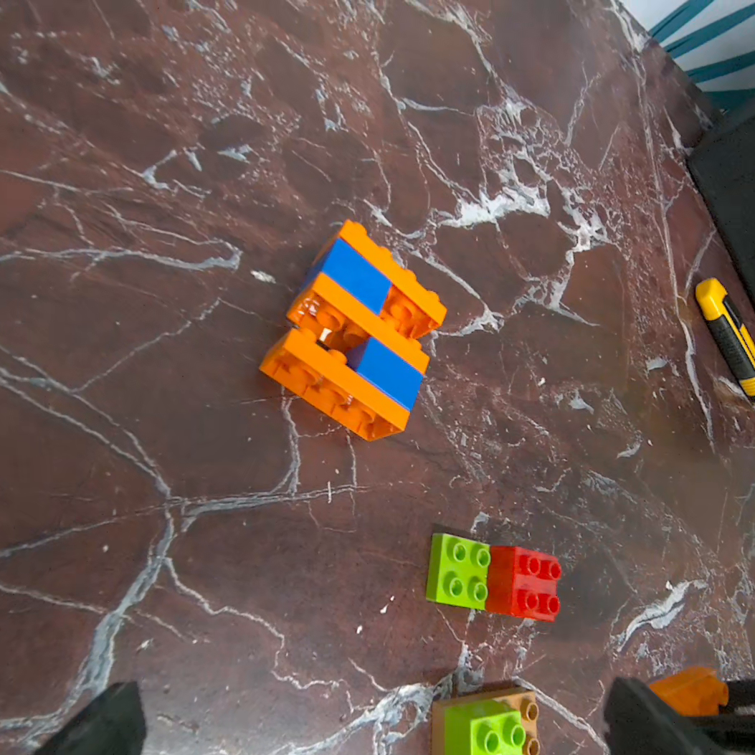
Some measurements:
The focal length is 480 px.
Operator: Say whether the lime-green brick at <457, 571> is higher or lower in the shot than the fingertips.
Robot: higher
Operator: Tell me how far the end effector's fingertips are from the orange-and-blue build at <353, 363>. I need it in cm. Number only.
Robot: 14.1
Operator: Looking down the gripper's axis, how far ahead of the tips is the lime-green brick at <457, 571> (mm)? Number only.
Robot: 126
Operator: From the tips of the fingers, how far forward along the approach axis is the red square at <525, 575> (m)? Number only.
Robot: 0.122
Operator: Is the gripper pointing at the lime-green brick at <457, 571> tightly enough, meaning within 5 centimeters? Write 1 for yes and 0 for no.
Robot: 0
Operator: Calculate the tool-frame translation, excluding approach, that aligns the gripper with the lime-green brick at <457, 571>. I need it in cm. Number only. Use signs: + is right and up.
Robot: (4.4, -8.4)
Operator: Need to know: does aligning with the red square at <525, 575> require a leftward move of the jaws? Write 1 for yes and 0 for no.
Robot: 0
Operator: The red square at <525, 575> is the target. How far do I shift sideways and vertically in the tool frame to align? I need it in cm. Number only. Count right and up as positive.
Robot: (7.7, -8.2)
